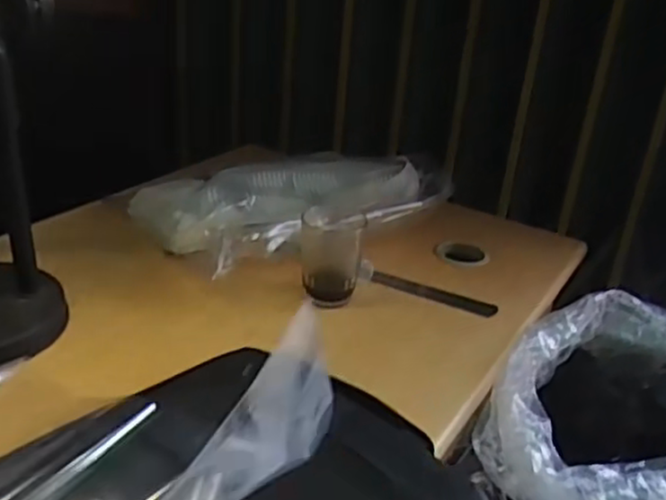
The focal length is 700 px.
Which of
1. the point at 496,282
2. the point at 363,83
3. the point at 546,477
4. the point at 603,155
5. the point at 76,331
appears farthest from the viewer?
the point at 363,83

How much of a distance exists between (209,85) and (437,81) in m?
0.55

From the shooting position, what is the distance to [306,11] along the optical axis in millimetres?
1312

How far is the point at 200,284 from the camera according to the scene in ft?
2.53

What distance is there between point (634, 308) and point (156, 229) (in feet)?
1.88

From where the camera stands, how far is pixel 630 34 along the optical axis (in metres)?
1.05

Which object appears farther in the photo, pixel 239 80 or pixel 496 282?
pixel 239 80

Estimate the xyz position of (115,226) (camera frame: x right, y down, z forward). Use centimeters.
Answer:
(-26.8, -2.9, 86.2)

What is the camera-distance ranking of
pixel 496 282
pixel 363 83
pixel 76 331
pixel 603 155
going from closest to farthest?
pixel 76 331
pixel 496 282
pixel 603 155
pixel 363 83

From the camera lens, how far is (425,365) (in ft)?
2.20

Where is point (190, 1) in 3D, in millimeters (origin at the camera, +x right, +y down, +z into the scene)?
(-302, -528, 1484)

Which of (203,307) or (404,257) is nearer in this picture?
(203,307)

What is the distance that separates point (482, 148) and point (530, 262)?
1.354ft

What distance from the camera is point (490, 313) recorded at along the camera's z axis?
762 mm

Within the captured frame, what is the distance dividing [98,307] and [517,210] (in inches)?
31.23

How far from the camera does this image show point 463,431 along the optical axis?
0.59m

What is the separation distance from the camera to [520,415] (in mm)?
608

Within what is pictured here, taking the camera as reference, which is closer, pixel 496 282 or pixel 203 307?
pixel 203 307

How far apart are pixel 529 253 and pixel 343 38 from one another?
60.6 cm

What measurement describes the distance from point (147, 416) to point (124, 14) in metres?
1.13

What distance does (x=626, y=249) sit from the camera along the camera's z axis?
119.5 centimetres

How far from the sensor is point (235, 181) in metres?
0.86

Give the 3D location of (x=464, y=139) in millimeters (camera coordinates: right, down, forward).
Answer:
(234, -196, 1247)
